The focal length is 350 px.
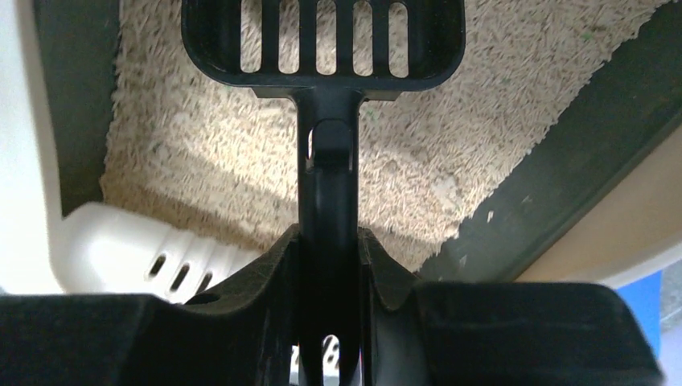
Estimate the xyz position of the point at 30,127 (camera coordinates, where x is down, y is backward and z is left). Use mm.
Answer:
(-18, -97, 89)

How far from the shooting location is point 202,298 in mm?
76

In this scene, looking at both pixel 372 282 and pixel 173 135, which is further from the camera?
pixel 173 135

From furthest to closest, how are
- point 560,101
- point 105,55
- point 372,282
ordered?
1. point 560,101
2. point 105,55
3. point 372,282

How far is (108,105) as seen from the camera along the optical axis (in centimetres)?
17.4

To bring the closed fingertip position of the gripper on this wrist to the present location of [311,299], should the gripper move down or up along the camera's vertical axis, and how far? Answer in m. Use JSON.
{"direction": "down", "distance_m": 0.019}

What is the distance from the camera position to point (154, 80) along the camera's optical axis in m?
0.170

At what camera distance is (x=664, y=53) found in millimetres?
170

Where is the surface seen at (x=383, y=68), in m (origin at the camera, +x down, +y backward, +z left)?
(-0.045, -0.129, -0.013)

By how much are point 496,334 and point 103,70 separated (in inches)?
7.48

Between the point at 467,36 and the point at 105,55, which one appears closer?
the point at 105,55

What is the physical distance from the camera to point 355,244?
0.122 metres

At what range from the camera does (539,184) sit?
211mm

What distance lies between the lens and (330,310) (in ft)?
0.394

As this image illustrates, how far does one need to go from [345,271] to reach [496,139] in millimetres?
146

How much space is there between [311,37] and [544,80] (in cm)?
14.4

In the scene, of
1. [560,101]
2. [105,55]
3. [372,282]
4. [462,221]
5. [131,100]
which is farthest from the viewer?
[462,221]

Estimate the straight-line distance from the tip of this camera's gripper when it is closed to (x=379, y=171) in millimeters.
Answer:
80

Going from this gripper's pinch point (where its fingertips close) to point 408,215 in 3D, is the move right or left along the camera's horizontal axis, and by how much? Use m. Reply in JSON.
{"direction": "right", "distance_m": 0.048}

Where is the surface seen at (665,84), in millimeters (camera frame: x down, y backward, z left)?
(-51, -167, -154)

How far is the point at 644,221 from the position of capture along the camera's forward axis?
14.7cm

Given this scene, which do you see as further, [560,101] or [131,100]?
[560,101]

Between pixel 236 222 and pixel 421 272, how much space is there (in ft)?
0.482

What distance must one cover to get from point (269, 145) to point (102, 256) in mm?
95

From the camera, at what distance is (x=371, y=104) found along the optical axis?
191mm

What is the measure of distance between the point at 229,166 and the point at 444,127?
12.8 cm

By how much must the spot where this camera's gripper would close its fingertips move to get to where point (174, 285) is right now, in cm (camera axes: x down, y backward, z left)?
(2.8, -2.4, 8.0)
